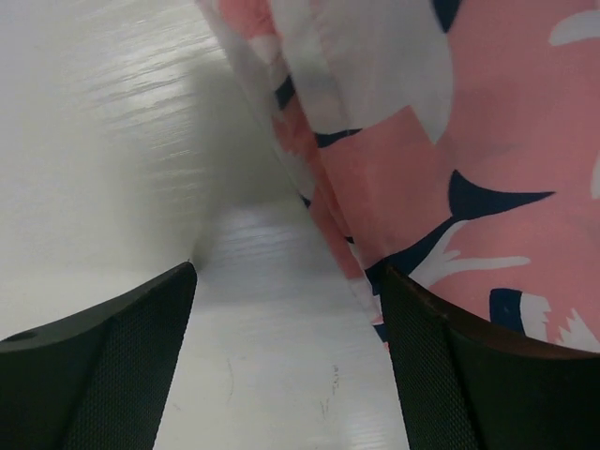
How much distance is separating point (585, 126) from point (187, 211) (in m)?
0.136

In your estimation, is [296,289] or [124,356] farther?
[296,289]

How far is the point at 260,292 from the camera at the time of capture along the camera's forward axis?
0.161 meters

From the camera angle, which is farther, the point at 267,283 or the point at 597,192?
the point at 267,283

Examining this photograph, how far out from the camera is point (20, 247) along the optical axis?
0.499ft

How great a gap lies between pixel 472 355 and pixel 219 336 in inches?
5.16

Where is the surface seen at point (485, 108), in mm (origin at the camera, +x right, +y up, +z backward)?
(57, 37, -112)

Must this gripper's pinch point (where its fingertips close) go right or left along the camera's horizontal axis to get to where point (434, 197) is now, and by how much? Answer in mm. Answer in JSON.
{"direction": "right", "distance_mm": 52}

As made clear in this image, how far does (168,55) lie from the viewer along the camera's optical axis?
0.112m

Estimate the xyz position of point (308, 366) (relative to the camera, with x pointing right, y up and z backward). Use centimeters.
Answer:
(0.4, -6.9, -18.5)

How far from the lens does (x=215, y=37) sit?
10.9 cm

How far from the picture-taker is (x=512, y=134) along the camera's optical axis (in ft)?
0.378

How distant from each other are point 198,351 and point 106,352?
10.5 cm

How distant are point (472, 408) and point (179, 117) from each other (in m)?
0.115

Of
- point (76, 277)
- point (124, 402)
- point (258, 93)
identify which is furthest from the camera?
point (76, 277)

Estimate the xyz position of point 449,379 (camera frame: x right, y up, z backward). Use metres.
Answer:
(0.032, -0.033, -0.079)

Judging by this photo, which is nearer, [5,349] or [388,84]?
[5,349]

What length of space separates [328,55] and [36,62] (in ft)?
0.300

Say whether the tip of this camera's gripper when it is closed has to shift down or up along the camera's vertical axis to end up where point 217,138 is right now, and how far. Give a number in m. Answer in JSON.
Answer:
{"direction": "up", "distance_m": 0.047}

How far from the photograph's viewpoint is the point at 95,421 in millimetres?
78

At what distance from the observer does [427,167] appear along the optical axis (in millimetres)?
122

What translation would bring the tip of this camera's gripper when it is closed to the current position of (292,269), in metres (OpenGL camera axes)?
(0.003, 0.000, -0.004)

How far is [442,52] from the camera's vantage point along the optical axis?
0.345 feet

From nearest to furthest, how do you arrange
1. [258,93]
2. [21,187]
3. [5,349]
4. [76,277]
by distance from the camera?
[5,349] < [258,93] < [21,187] < [76,277]

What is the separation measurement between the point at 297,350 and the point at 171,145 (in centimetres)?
11.1

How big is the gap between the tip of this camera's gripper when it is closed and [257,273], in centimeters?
1.4

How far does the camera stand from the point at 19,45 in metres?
0.112
